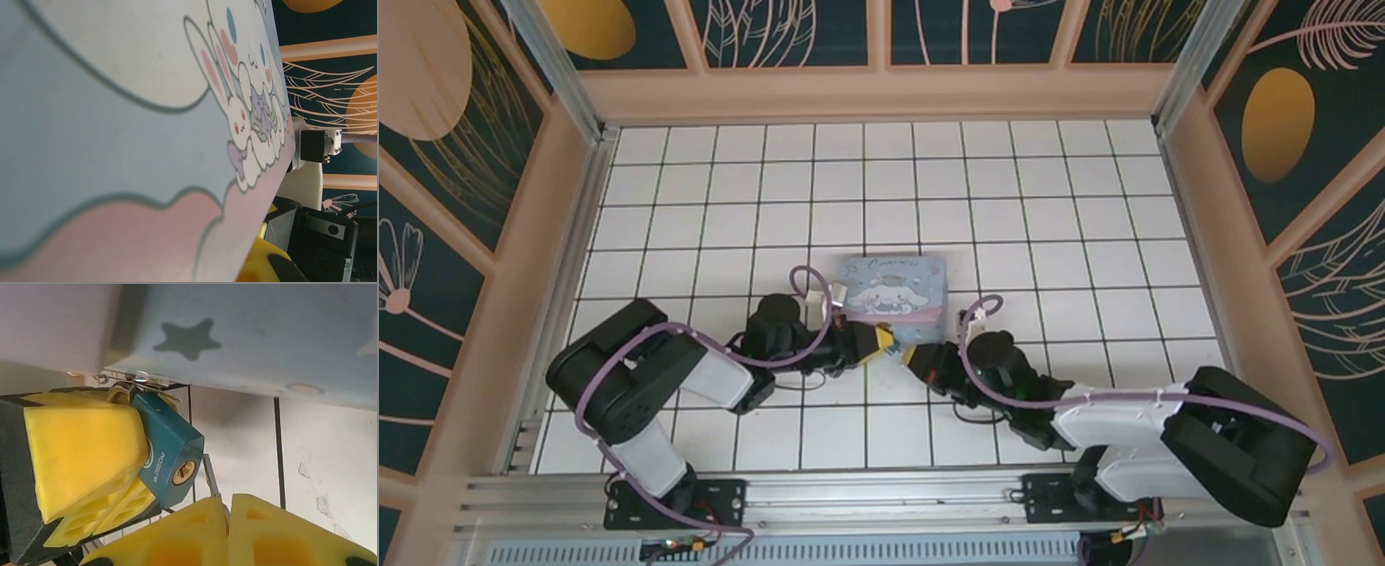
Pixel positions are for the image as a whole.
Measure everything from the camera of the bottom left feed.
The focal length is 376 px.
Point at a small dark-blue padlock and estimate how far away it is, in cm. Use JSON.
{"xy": [160, 449], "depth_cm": 10.5}
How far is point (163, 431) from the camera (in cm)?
10.4
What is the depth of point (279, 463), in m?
0.184
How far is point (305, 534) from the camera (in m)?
0.071
